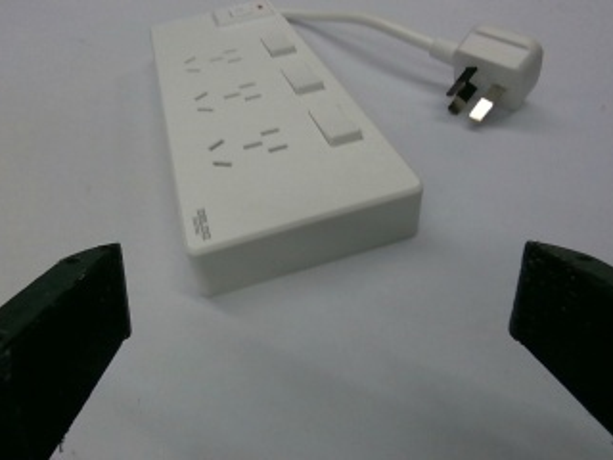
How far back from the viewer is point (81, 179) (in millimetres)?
203

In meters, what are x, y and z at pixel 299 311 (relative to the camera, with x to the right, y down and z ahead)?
(-0.003, 0.028, 0.145)

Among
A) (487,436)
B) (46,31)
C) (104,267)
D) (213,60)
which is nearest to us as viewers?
(104,267)

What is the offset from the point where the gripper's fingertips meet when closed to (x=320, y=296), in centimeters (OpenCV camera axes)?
(0.3, 1.7, 3.7)

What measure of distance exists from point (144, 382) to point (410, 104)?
0.186 m

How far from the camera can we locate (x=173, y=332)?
142 mm

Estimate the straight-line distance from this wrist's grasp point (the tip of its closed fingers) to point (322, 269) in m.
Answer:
0.045

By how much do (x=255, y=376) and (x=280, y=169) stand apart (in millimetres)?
75

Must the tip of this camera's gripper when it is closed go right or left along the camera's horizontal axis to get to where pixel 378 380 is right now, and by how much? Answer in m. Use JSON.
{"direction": "right", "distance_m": 0.020}

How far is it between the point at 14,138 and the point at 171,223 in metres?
0.136

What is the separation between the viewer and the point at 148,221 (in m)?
0.179

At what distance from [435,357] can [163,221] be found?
0.396 ft

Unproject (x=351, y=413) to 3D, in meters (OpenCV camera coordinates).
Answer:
(0.013, 0.053, 0.122)

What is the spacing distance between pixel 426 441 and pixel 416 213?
7.7 centimetres

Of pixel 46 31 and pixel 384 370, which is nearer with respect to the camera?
pixel 384 370

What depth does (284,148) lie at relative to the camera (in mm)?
168

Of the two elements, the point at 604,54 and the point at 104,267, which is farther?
the point at 604,54

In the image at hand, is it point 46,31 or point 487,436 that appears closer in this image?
point 487,436

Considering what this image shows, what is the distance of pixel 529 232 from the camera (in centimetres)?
16.3

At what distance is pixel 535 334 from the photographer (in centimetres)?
9.1

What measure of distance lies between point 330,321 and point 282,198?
0.046 metres

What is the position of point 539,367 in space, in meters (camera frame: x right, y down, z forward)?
(0.069, 0.041, 0.128)

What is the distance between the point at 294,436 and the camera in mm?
118

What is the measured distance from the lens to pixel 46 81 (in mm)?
282

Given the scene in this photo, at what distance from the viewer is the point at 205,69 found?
22.0 centimetres

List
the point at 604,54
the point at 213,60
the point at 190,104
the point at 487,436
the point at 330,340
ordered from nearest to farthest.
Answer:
the point at 487,436
the point at 330,340
the point at 190,104
the point at 213,60
the point at 604,54

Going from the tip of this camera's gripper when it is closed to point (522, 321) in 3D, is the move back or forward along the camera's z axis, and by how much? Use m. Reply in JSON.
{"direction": "back", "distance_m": 0.019}
